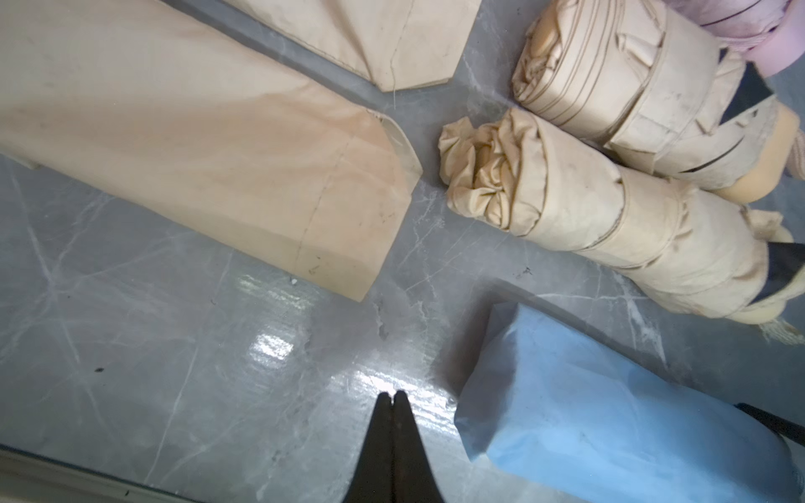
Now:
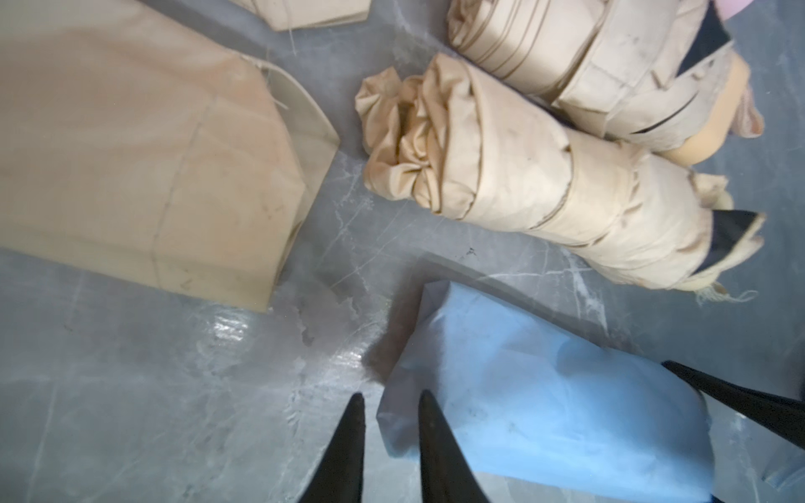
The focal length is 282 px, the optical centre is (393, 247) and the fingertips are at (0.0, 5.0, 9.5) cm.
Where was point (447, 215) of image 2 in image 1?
[513, 231]
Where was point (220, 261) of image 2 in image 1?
[344, 252]
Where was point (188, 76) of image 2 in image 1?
[335, 123]
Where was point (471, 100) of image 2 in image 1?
[538, 141]
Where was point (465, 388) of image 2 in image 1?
[538, 395]
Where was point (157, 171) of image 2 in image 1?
[312, 185]
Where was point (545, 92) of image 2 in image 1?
[597, 136]
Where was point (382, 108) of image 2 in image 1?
[460, 147]
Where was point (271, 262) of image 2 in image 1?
[381, 256]
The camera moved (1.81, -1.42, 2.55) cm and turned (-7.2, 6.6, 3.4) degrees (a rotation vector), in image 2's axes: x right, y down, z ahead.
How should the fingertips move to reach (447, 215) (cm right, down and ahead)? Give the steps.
In image 1: (513, 231)
Lens distortion: small
Without the rotation = (513, 231) rotated by (7.2, -6.6, -3.4) degrees = (476, 190)
Shift in x = 476 - 447 = 29 px
Pixels from centre = 476 - 393 = 83 px
Depth = (focal length * move right - pixels from centre * move ahead) / shift = (282 * 1.81 - 83 * 2.55) / 29 = (510.42 - 211.65) / 29 = 298.77 / 29 = 10.3 cm
Right of the camera = (x - centre x) * depth / focal length = (447 - 393) * 10.3 / 282 = 2.0 cm
Down from the camera = (y - centre y) * depth / focal length = (215 - 247) * 10.3 / 282 = -1.2 cm
Offset = (right, down, depth) - fingertips = (2.0, -1.2, 10.3) - (0.0, 5.0, 9.5) = (2.0, -6.2, 0.8) cm
If I closed now, would that point be between the fingertips? no
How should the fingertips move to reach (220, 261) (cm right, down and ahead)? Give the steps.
In image 1: (344, 252)
Lens distortion: small
Without the rotation = (344, 252) rotated by (7.2, -6.6, -3.4) degrees = (309, 220)
Shift in x = 309 - 220 = 89 px
Pixels from centre = 309 - 393 = -84 px
Depth = (focal length * move right - pixels from centre * move ahead) / shift = (282 * 1.81 - (-84) * 2.55) / 89 = (510.42 - (-214.2)) / 89 = 724.62 / 89 = 8.1 cm
Right of the camera = (x - centre x) * depth / focal length = (220 - 393) * 8.1 / 282 = -5.0 cm
Down from the camera = (y - centre y) * depth / focal length = (261 - 247) * 8.1 / 282 = 0.4 cm
Offset = (right, down, depth) - fingertips = (-5.0, 0.4, 8.1) - (0.0, 5.0, 9.5) = (-5.0, -4.6, -1.4) cm
If I closed now, would that point be between the fingertips? no
